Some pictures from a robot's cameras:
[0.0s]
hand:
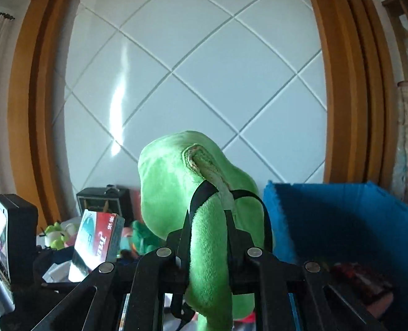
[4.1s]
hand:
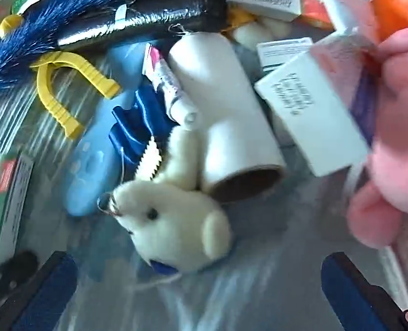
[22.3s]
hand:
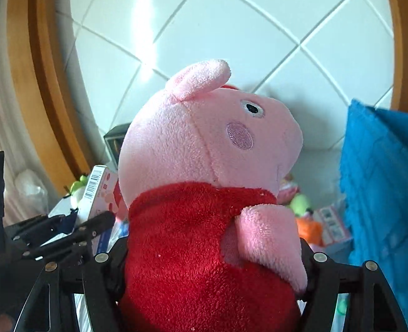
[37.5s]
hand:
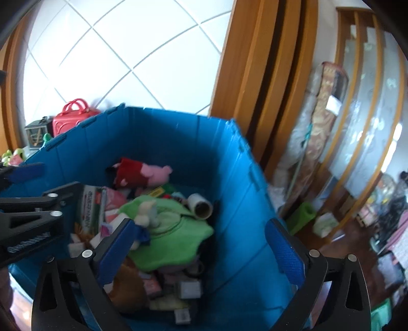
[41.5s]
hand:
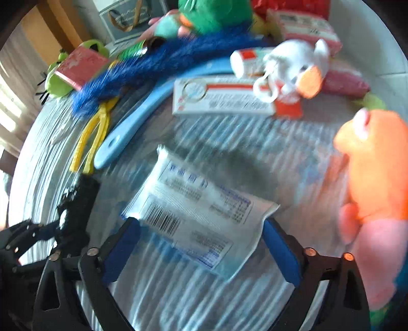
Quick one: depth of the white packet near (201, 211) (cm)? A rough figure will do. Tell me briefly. 11 cm from the camera.
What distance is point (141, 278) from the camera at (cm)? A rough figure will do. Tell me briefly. 11 cm from the camera.
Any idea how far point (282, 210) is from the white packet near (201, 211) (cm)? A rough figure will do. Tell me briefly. My estimate is 7 cm.
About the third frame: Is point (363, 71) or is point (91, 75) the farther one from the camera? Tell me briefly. Point (91, 75) is deeper.
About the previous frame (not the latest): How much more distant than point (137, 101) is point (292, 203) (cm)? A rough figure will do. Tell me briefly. That's about 34 cm.
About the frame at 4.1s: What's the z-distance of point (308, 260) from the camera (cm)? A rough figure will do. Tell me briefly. 16 cm.
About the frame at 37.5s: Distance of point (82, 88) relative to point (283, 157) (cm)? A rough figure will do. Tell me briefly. Around 129 cm, point to point.
